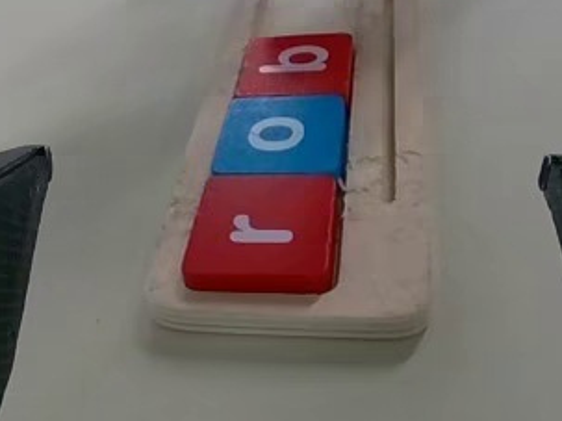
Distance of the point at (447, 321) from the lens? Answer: Looks like 15.1 centimeters.
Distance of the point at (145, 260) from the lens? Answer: Looks like 17.5 centimeters.
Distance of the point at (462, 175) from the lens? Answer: Looks like 18.1 centimeters.
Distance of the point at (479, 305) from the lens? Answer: Looks like 15.3 centimeters.
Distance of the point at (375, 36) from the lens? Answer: Looks like 21.5 centimeters.
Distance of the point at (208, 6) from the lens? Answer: Looks like 25.2 centimeters.
